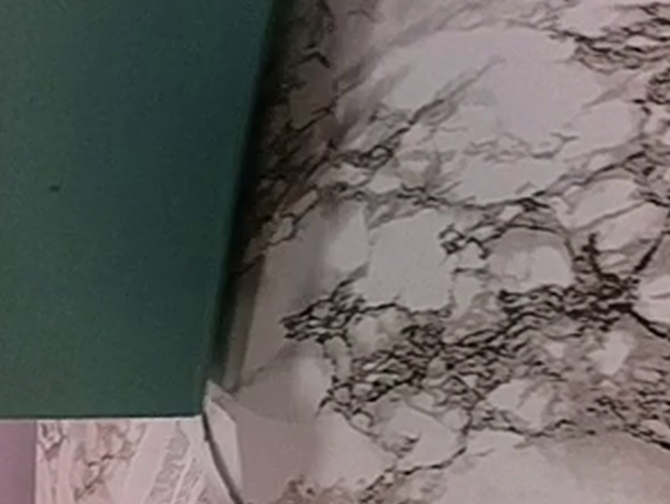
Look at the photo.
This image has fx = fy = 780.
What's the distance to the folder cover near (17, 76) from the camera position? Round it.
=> Approximately 32 cm
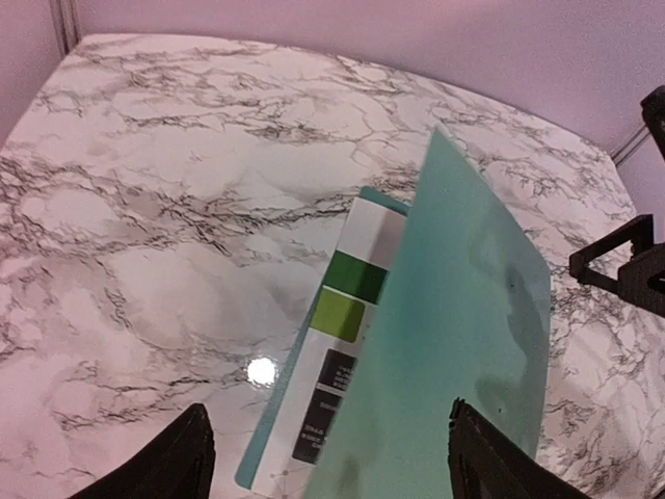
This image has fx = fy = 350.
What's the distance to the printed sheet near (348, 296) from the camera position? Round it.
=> Approximately 30 cm
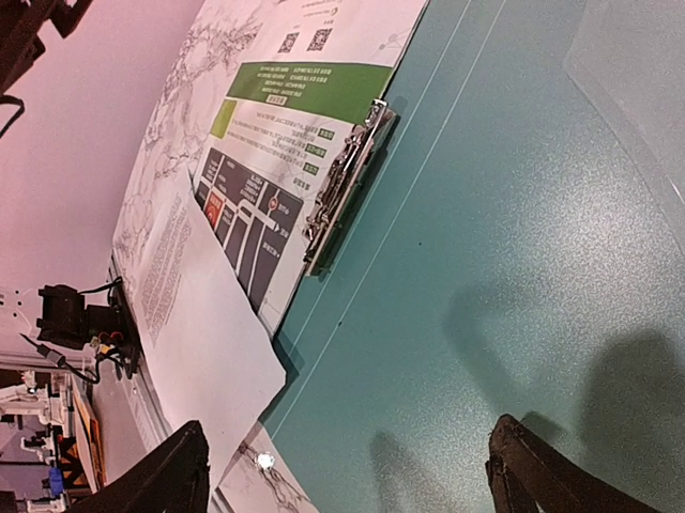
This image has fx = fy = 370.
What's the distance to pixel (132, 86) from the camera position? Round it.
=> Approximately 55 cm
